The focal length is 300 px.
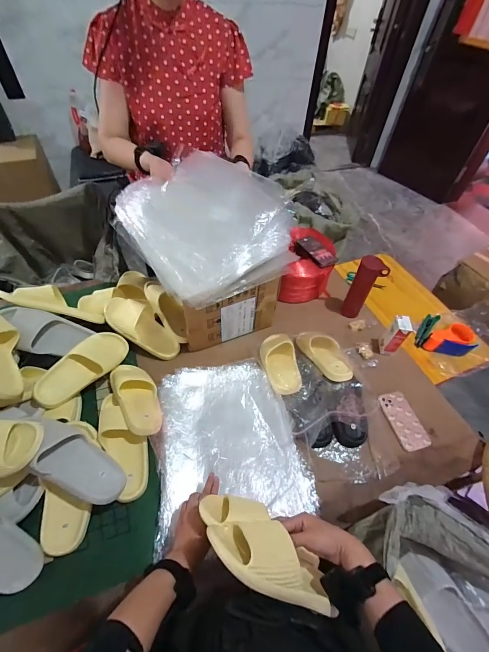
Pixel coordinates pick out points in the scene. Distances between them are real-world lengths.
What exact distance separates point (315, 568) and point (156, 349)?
647 millimetres

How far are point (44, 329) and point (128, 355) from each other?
0.213m

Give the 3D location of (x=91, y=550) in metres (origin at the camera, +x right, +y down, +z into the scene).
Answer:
(-0.311, 0.458, 0.589)

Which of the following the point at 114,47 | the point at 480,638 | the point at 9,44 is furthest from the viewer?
the point at 9,44

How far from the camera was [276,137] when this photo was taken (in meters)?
2.185

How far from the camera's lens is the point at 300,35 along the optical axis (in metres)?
2.022

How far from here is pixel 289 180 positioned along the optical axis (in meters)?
1.378

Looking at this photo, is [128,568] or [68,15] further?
[68,15]

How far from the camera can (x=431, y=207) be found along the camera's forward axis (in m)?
2.371

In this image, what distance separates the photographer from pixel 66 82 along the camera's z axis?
192.2cm

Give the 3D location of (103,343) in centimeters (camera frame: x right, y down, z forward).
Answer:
(-37.4, 5.1, 80.5)

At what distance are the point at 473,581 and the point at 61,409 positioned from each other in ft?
3.181

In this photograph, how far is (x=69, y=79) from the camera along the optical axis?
1.934 m

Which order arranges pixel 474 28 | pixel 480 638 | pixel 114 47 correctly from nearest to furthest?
pixel 480 638 → pixel 114 47 → pixel 474 28

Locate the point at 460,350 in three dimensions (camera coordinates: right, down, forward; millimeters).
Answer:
(671, 79, 925)

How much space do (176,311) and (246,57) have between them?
73.8 cm

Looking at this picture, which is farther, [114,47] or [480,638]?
[114,47]

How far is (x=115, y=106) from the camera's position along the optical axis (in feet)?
2.965

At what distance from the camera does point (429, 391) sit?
0.827m

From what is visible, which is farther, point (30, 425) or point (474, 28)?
point (474, 28)

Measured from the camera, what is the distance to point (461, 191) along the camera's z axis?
89.61 inches

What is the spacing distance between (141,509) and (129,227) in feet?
2.239

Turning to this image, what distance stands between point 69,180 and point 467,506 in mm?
2743
